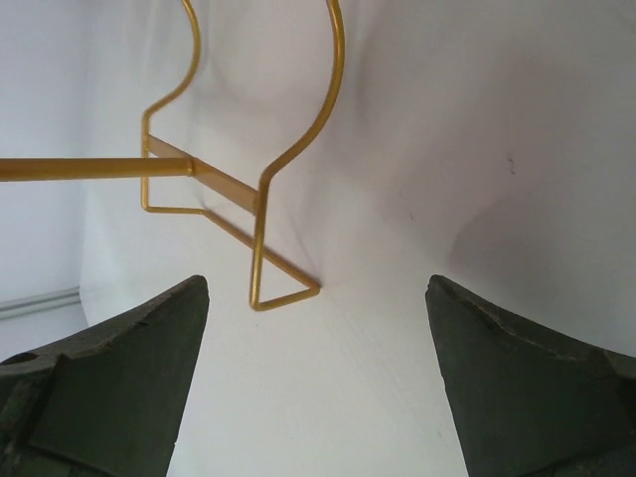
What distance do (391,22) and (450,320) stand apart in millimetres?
126

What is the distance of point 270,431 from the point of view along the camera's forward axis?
293mm

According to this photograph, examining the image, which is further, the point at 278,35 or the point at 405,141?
the point at 278,35

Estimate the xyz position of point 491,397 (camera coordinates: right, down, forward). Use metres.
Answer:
(0.042, 0.039, 0.094)

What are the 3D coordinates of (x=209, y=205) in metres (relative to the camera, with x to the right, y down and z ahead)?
(-0.091, -0.027, 0.317)

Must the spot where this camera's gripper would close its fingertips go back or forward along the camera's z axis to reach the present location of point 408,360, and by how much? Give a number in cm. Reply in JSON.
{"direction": "forward", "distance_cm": 3.4}

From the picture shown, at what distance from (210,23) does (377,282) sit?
0.22 metres

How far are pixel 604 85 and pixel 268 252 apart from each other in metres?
0.20

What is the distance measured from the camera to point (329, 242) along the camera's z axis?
213mm

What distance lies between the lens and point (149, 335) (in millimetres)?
97

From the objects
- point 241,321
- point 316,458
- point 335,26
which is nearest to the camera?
point 335,26

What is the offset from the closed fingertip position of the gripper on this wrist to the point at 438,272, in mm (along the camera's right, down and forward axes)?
(52, -2, 15)

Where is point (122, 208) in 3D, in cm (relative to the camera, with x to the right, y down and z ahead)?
(-26.2, -4.0, 51.0)

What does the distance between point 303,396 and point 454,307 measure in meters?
0.17

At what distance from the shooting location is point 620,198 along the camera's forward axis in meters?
0.11

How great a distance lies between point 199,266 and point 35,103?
38.1 centimetres

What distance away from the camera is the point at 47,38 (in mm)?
461

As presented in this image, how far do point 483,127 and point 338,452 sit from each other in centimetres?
20.1

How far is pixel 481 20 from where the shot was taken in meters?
0.14

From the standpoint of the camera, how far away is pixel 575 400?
6.3 centimetres

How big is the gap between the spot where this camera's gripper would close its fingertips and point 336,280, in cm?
6.5

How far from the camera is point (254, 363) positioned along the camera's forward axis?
11.69 inches

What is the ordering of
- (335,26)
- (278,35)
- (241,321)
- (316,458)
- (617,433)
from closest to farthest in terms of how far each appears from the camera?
(617,433)
(335,26)
(278,35)
(316,458)
(241,321)

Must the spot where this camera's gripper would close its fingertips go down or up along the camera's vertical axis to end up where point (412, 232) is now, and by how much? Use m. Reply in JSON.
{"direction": "up", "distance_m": 0.020}

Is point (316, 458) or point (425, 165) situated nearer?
point (425, 165)

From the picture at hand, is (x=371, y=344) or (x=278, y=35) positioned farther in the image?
(x=278, y=35)

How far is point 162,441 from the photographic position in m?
0.10
